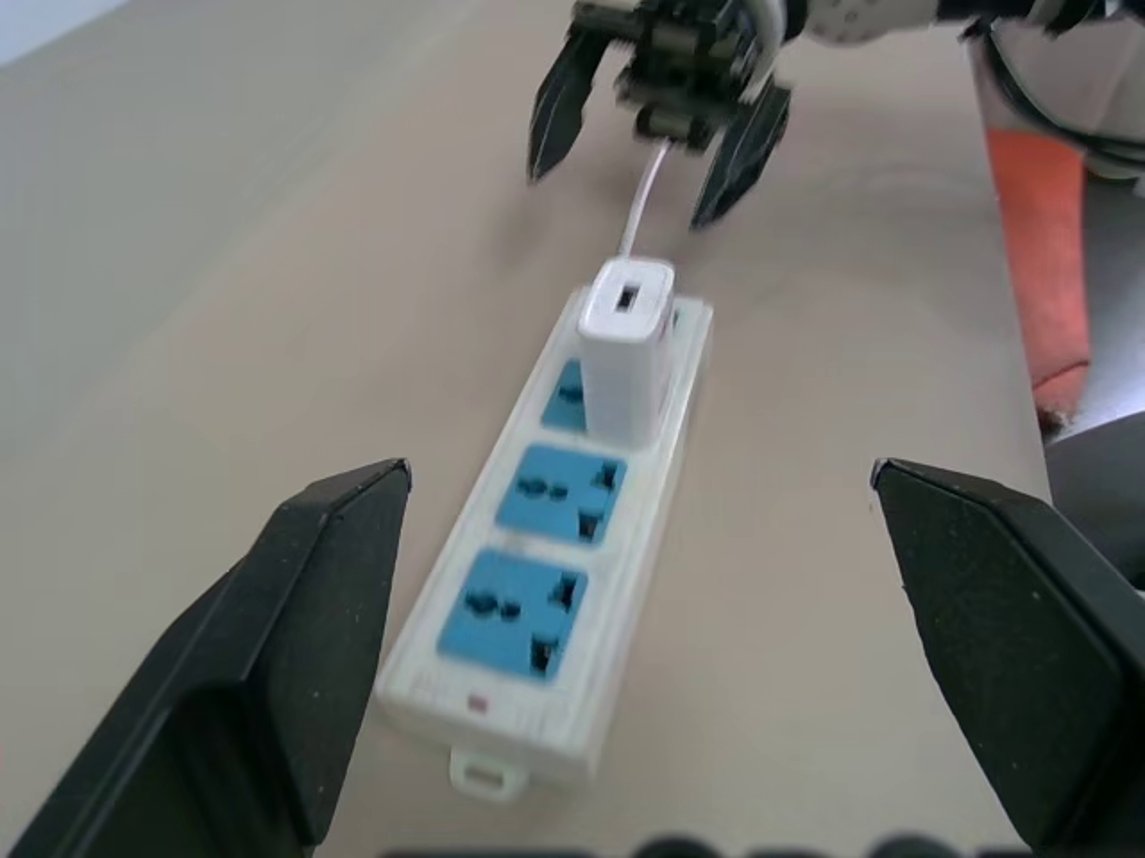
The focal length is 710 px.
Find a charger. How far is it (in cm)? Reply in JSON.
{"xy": [627, 317], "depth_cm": 20.1}
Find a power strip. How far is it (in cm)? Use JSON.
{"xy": [503, 669], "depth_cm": 18.2}
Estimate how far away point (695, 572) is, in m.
0.233
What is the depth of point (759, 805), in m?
0.183
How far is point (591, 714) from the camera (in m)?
0.176
